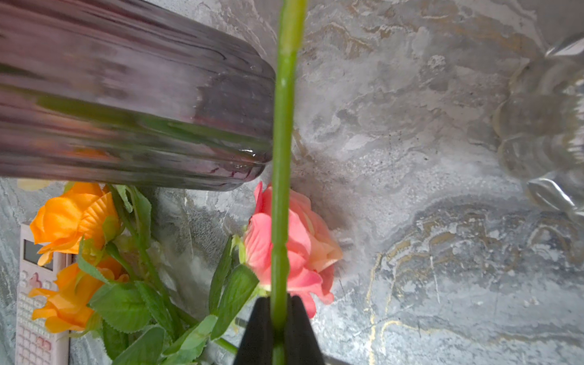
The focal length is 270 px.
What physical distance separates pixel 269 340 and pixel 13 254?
0.46 metres

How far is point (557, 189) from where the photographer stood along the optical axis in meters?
0.15

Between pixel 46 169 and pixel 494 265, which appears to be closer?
pixel 46 169

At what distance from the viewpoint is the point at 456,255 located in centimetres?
17.2

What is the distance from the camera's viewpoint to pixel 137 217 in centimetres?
23.9

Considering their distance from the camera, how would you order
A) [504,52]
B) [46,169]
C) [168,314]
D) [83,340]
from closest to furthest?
1. [46,169]
2. [504,52]
3. [168,314]
4. [83,340]

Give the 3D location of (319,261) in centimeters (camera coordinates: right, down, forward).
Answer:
(1.5, 4.1, 15.9)

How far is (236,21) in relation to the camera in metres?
0.21

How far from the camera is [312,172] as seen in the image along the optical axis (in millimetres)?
200

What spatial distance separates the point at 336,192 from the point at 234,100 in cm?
9.3

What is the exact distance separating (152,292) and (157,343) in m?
0.04

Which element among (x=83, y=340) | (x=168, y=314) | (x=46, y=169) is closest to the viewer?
(x=46, y=169)

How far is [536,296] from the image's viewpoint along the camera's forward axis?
16.1 centimetres

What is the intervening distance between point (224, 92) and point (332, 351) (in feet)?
0.59

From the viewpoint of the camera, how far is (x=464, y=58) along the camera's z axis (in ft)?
0.53

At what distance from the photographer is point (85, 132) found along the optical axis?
0.10 meters

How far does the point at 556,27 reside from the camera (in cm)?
14.6

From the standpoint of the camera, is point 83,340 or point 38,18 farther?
point 83,340

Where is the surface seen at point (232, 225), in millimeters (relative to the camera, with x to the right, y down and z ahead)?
(-51, 32, 228)

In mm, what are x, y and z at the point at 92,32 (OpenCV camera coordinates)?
(-74, -52, 94)

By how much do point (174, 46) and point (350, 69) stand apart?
11.6 centimetres

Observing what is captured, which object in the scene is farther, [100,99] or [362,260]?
[362,260]

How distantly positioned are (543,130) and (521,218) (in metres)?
0.05
